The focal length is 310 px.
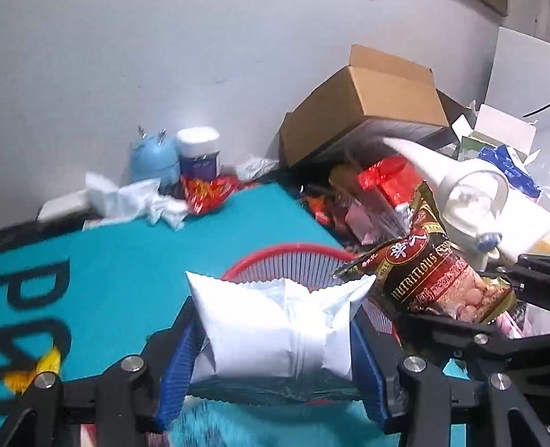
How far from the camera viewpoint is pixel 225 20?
431mm

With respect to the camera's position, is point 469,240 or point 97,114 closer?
point 469,240

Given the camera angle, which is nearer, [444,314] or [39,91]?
[444,314]

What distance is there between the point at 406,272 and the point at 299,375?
8.7 centimetres

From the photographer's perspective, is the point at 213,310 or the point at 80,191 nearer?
the point at 213,310

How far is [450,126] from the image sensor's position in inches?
19.54

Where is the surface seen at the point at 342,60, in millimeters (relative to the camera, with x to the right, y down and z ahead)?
(141, -340, 568)

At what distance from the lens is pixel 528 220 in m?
0.274

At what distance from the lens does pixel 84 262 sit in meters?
0.361

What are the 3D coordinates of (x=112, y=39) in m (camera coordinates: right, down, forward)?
(-0.250, -0.285, 0.366)

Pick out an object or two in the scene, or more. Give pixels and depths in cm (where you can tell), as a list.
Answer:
- white snack packet [280,322]: 9.0 cm
- red mesh basket [286,259]
- blue toy [153,158]: 44.5 cm
- cereal packet [432,271]: 13.8 cm
- jar [199,150]: 48.3 cm

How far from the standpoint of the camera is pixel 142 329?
0.297 m

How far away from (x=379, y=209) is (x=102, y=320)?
393 millimetres

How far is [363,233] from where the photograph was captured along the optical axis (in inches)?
17.42

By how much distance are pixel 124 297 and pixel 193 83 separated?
0.358 m

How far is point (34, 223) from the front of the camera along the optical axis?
42.5 centimetres

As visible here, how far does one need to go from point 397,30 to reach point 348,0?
16.1 cm

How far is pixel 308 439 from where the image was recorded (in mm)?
220
